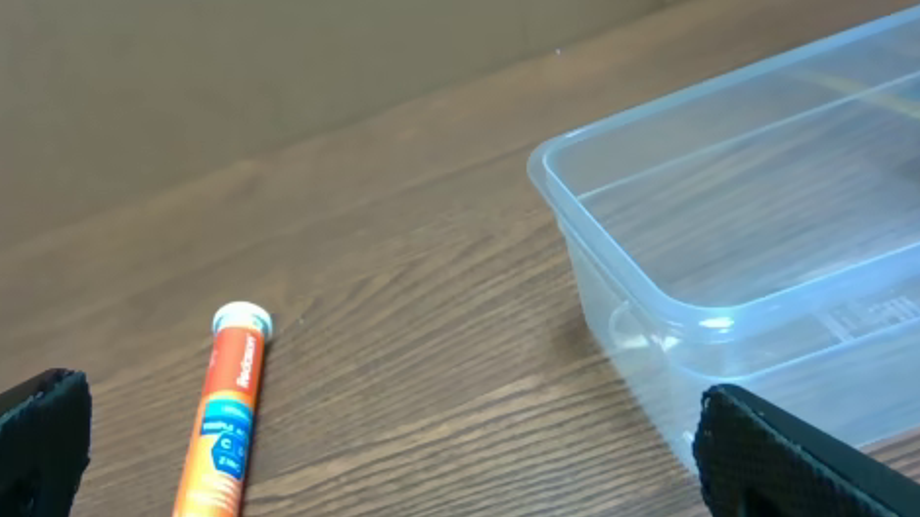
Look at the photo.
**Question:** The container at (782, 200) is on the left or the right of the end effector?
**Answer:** Right

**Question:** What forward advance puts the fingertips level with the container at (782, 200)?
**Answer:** About 24.7 cm

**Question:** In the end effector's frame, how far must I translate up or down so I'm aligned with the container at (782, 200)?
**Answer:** Down 9.4 cm

